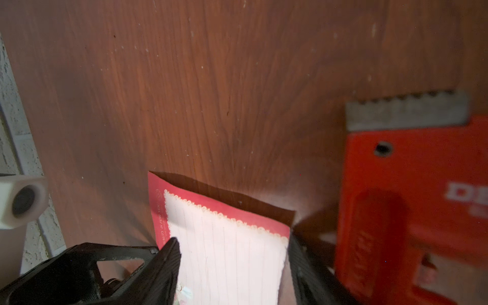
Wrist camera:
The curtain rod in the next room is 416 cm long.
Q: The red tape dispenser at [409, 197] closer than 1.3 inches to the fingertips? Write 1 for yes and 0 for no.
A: 0
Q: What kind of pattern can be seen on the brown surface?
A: Wood grain
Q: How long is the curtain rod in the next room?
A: The curtain rod in the next room is 416 cm long.
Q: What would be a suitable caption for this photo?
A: A gripper reaches toward a pale, red-edged item on a brown wooden surface.
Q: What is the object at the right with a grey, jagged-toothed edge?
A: It looks like a tape dispenser with a serrated cutting edge.
